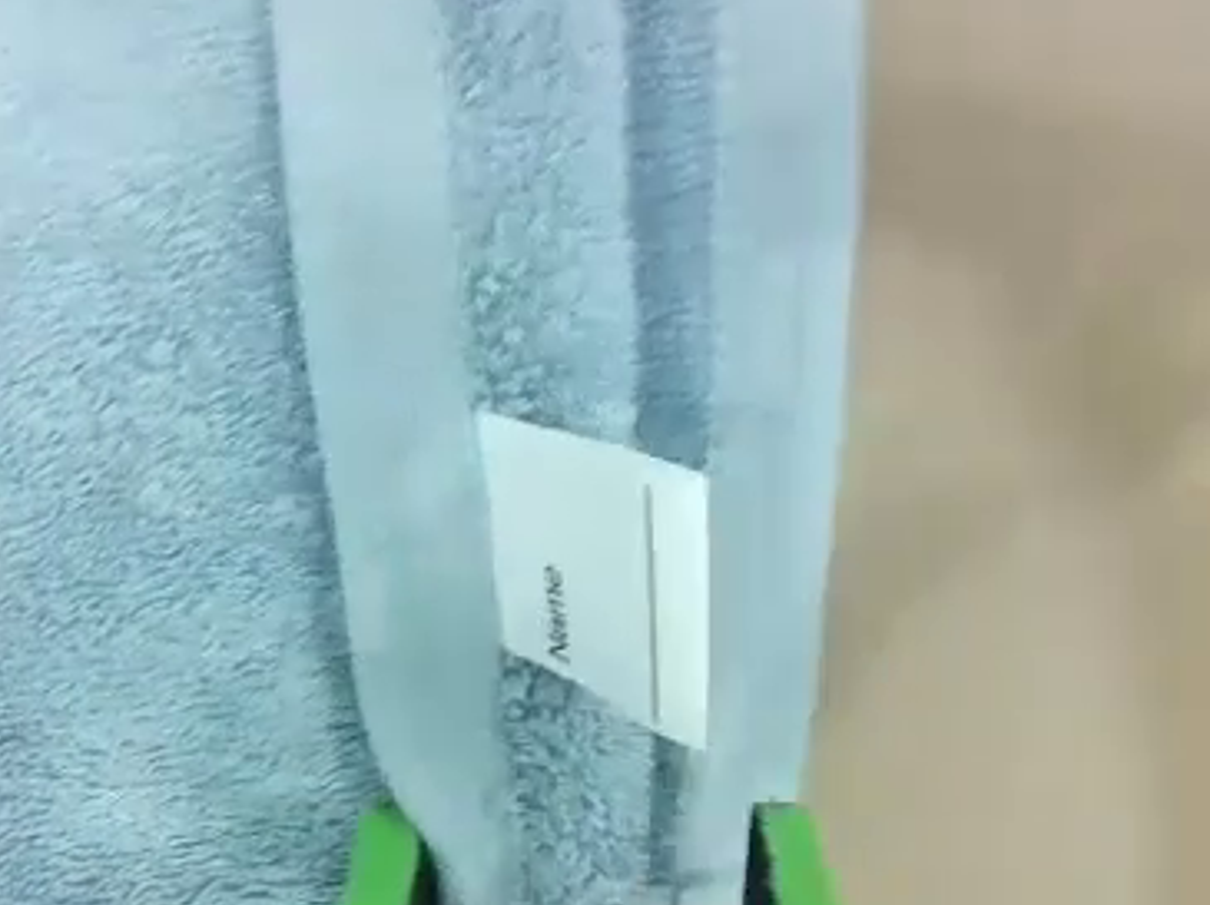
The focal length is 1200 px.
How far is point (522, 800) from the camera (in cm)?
14.7
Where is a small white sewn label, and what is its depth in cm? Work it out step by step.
Position in the image: (598, 525)
Opposite edges: (495, 580), (707, 580)
Apparent size = 707 - 495 = 212 px
Real size ~ 2.4 cm
Distance = focal length * real size / apparent size = 1200 * 2.4 / 212 = 13.6 cm
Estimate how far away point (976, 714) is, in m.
0.173
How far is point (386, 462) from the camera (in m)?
0.130
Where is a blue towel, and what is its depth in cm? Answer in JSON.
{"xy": [54, 177], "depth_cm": 12.0}
